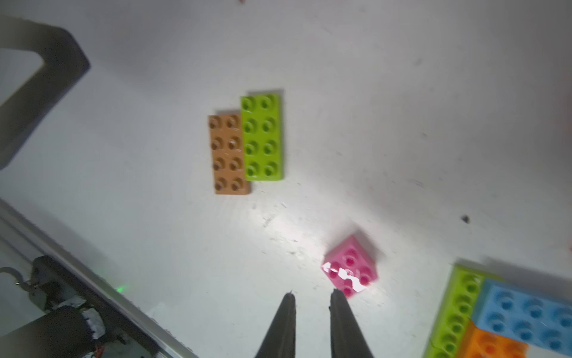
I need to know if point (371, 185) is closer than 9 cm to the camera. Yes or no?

No.

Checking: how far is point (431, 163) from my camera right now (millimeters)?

I'd say 138 mm.

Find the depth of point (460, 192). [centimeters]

Maybe 13.6 cm.

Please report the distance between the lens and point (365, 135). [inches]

Depth: 5.7 in.

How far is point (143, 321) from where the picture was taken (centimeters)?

Roughly 23.3 cm.

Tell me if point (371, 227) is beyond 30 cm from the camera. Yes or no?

No.

